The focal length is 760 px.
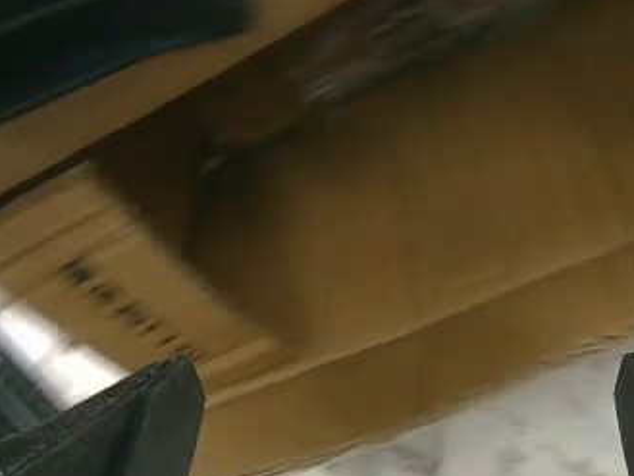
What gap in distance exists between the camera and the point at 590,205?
0.291 meters

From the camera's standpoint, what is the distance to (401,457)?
381mm

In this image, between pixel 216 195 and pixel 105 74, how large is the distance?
0.205 meters

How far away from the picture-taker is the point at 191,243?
381mm

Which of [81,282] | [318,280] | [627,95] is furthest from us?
[318,280]

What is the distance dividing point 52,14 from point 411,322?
18.0 centimetres

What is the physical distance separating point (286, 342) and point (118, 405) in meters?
0.207

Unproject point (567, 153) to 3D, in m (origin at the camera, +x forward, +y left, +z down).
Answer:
(0.311, -0.106, -0.036)

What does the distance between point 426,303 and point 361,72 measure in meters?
0.139

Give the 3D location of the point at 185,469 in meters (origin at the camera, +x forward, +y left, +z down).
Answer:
(0.143, 0.024, 0.043)

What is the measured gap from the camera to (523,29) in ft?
1.187

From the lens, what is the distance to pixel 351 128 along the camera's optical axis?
1.268 feet

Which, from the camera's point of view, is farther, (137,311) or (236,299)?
(236,299)

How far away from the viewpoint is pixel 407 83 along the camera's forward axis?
1.259 ft

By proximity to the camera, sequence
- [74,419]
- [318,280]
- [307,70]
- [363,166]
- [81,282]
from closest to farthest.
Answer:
1. [74,419]
2. [81,282]
3. [318,280]
4. [363,166]
5. [307,70]

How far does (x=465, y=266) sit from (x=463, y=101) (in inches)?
3.62

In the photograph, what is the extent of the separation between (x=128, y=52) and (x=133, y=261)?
98 mm

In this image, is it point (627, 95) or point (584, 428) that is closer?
point (627, 95)

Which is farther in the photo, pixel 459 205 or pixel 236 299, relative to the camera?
pixel 236 299

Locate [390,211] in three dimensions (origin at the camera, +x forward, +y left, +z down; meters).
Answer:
(0.345, -0.034, -0.012)

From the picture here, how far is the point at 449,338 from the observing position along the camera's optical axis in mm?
296

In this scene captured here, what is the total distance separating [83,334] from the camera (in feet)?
0.980

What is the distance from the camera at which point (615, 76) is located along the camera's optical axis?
31.7cm
